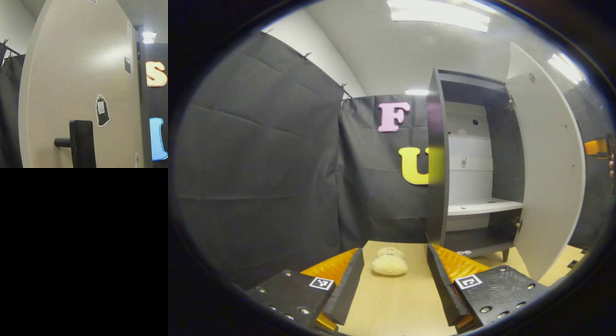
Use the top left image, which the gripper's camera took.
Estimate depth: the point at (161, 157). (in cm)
76.9 centimetres
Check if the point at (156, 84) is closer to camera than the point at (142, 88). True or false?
false
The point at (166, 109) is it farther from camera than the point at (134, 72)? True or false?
true
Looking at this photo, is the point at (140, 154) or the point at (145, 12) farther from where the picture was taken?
the point at (145, 12)
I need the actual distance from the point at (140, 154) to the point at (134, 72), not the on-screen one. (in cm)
23.8 centimetres
